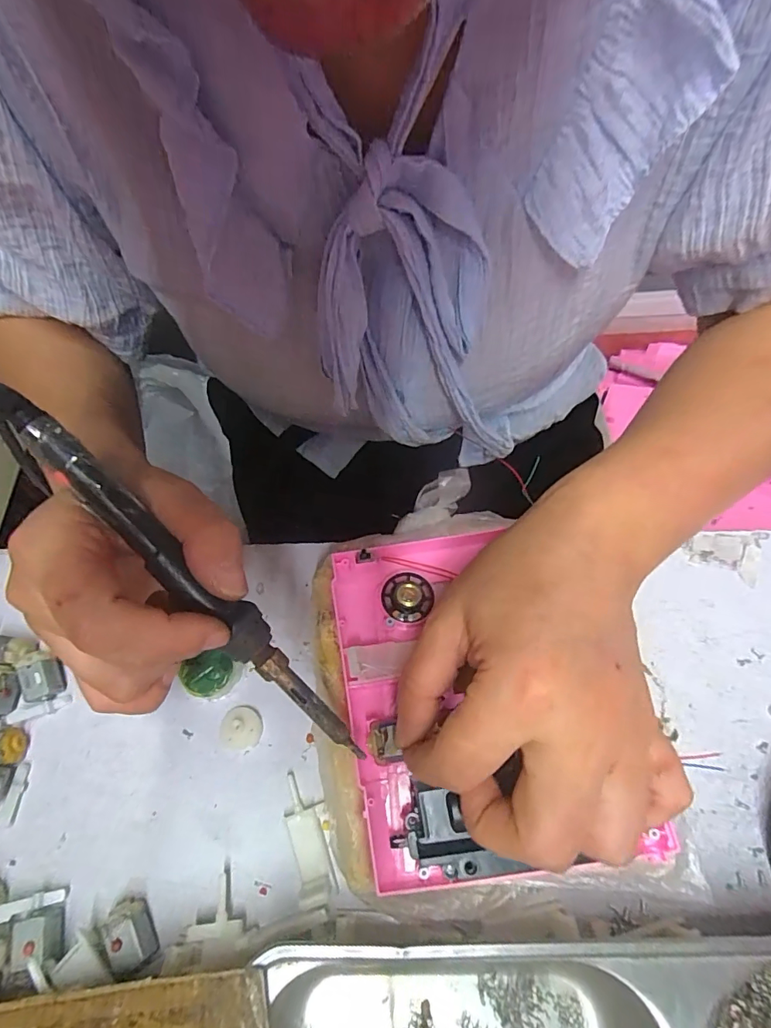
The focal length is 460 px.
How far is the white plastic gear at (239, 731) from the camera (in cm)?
25.9
